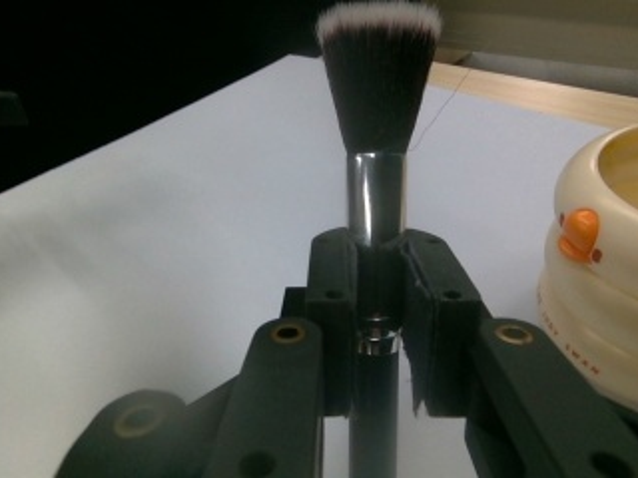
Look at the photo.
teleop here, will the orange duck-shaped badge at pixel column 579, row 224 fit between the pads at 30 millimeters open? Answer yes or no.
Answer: yes
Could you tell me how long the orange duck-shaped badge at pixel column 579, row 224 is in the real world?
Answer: Around 20 millimeters, longest side.
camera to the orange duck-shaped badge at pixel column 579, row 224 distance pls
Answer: Depth: 165 millimeters.
